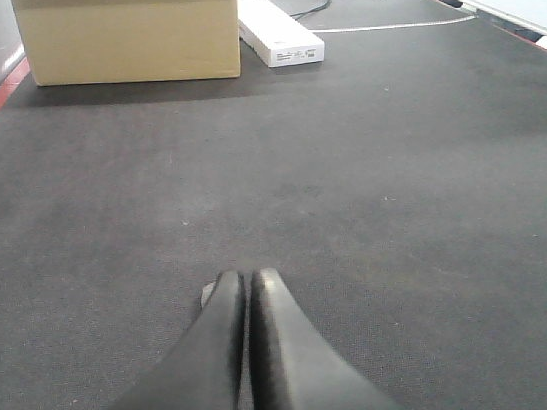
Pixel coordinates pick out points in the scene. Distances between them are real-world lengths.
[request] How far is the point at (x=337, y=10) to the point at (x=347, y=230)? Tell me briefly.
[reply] approx 1.219 meters
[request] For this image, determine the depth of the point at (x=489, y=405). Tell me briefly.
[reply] The depth is 0.428 meters.
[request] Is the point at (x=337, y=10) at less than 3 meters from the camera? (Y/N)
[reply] Y
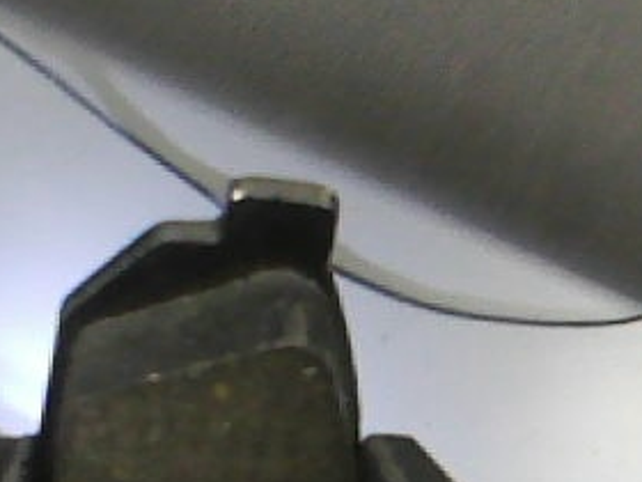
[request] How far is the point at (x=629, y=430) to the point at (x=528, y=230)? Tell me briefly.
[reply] approx 0.734 meters
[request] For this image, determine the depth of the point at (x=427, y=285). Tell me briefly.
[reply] The depth is 1.061 meters.
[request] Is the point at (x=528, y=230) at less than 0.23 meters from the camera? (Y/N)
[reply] N
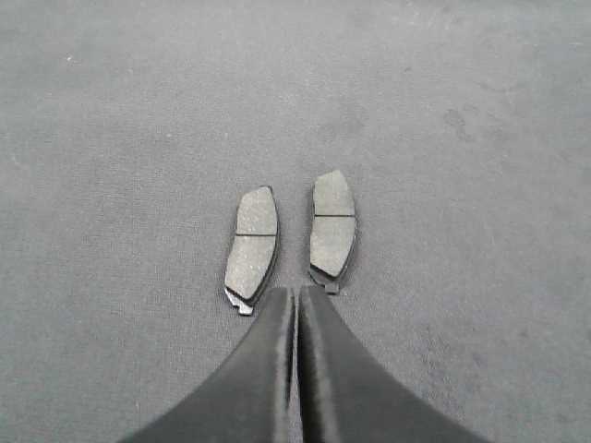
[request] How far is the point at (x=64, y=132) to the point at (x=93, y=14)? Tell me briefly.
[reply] approx 0.208 meters
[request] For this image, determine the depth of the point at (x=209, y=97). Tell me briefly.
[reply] The depth is 0.478 meters.
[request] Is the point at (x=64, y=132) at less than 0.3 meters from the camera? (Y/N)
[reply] N
